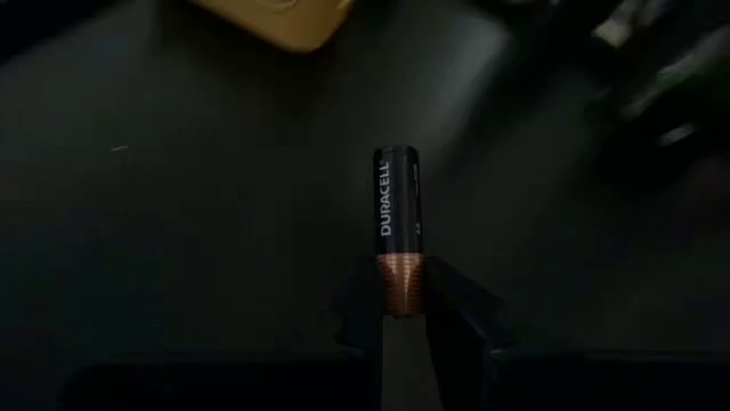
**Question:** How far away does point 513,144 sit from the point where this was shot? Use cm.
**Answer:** 31.7 cm.

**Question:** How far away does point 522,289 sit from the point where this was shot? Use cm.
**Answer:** 23.9 cm.

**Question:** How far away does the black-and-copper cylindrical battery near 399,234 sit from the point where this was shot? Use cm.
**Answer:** 10.2 cm.

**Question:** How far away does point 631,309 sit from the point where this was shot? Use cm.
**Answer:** 26.2 cm.

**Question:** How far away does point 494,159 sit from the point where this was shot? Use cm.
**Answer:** 29.8 cm.

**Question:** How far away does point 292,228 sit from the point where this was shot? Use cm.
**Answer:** 20.8 cm.

